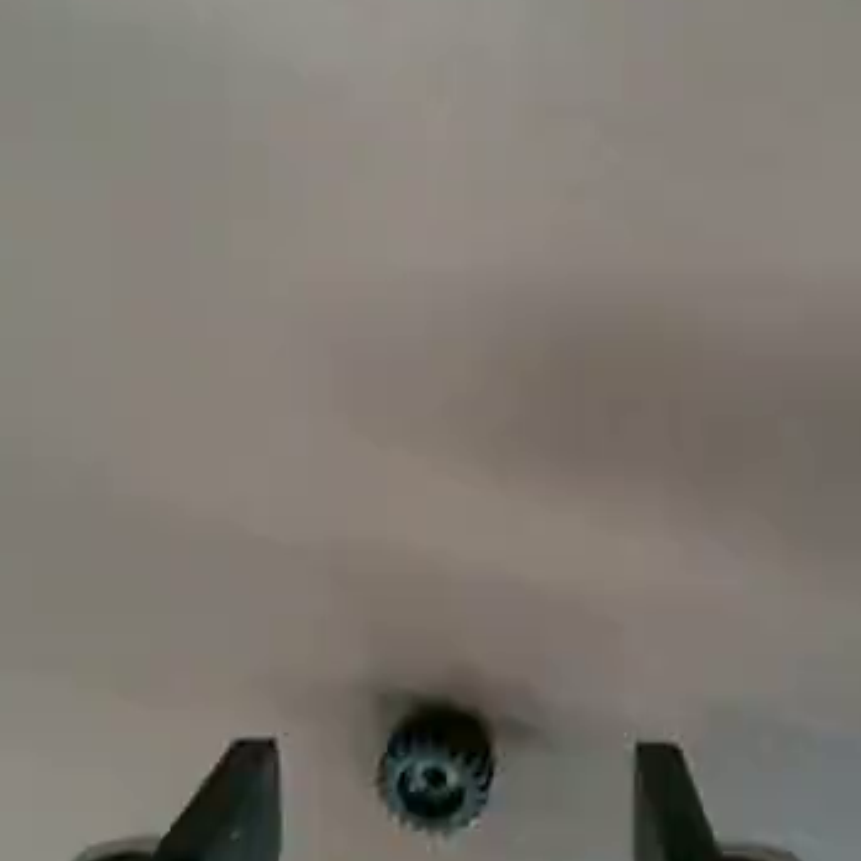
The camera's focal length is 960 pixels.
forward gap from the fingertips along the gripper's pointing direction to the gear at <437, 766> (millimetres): 25
